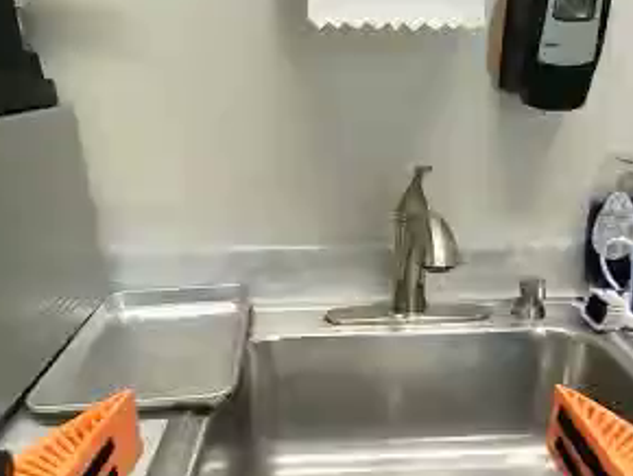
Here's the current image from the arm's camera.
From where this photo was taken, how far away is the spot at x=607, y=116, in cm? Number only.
82.7
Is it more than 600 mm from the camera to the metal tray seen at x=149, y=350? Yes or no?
yes
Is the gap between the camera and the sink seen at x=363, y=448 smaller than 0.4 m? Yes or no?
no
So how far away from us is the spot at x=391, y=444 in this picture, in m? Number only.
0.788
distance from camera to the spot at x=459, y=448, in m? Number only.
0.781
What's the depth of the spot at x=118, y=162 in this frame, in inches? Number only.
33.0
